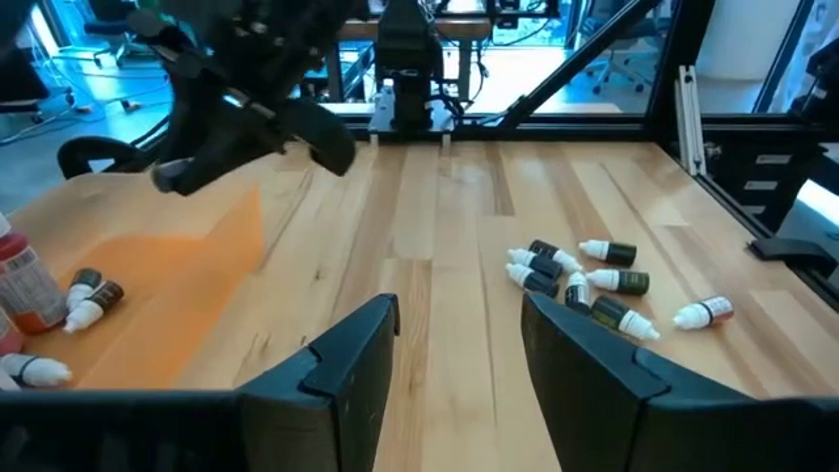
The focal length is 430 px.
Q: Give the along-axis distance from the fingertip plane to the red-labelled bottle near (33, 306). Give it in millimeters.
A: ~179mm
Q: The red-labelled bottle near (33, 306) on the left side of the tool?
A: yes
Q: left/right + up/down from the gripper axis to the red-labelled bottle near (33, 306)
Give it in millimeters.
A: 300mm left, 97mm down
